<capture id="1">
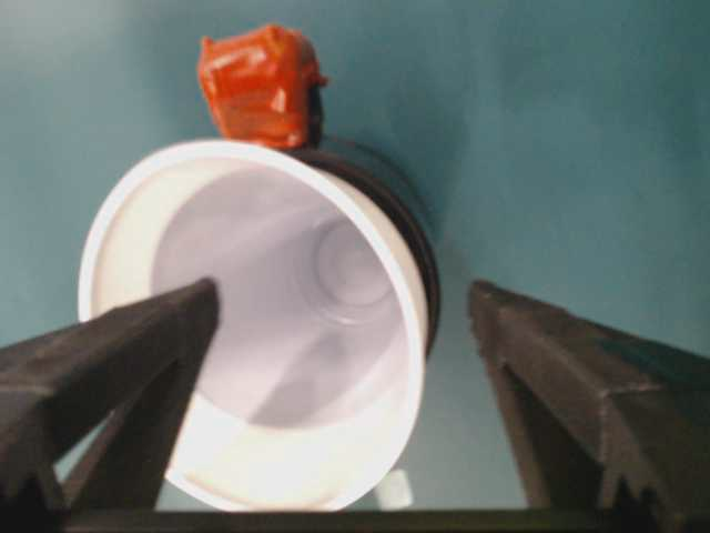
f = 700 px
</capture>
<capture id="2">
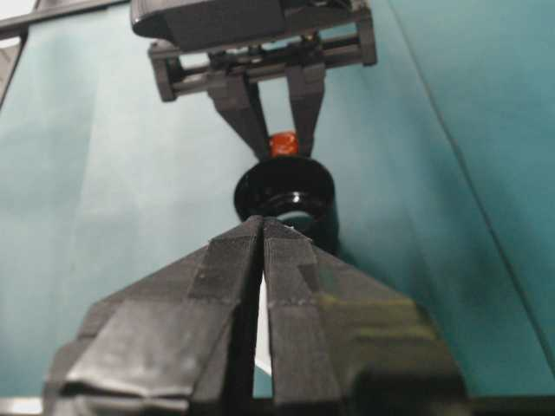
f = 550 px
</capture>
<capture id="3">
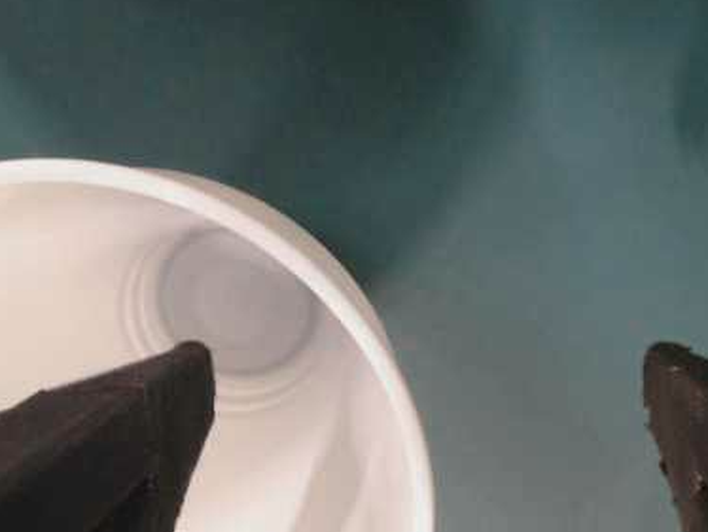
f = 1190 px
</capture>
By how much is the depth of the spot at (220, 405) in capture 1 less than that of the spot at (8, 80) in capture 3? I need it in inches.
1.3
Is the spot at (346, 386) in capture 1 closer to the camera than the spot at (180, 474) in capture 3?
No
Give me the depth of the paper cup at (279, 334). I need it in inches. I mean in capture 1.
7.9
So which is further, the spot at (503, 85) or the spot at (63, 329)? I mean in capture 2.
spot at (503, 85)
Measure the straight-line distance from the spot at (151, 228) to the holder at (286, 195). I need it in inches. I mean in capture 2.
5.0
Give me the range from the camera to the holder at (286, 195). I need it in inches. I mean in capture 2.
16.7
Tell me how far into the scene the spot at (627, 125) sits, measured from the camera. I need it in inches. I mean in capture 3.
7.8
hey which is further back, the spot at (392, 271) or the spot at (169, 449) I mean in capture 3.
spot at (392, 271)
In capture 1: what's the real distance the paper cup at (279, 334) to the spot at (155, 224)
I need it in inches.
2.1
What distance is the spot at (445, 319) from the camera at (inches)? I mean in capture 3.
8.3
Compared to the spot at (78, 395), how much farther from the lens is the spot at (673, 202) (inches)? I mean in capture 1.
5.8
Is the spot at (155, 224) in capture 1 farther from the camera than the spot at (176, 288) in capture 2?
Yes
